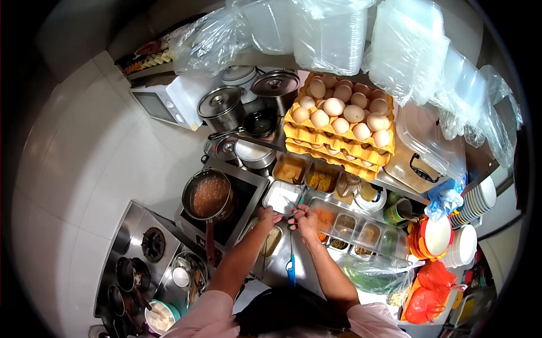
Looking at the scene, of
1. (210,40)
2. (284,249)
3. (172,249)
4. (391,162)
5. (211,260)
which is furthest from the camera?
(172,249)

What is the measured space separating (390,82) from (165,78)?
664 mm

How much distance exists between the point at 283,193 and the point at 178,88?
628 mm

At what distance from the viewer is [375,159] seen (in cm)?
37.4

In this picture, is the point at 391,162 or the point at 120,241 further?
the point at 120,241

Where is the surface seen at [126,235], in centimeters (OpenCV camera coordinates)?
(-97.0, 45.9, 87.0)

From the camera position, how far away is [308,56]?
215 mm

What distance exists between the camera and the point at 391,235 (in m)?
0.606

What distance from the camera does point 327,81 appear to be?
39.0 cm

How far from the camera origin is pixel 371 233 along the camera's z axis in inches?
26.40

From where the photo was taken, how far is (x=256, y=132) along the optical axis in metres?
0.599

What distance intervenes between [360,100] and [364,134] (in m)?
0.084

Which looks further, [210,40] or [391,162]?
[391,162]

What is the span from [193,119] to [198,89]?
0.405ft

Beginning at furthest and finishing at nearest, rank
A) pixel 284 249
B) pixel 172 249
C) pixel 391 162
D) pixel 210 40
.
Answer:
pixel 172 249
pixel 284 249
pixel 391 162
pixel 210 40

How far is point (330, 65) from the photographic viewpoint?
21.1 cm

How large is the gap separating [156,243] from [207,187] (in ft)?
1.880

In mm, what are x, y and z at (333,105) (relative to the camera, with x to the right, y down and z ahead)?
(153, -144, 340)

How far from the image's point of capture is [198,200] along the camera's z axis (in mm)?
764

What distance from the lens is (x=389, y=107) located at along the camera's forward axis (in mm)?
353

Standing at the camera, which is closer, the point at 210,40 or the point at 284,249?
the point at 210,40

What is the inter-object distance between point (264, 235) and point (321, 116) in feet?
1.383

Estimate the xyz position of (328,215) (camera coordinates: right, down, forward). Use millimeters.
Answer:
(293, 203, 727)
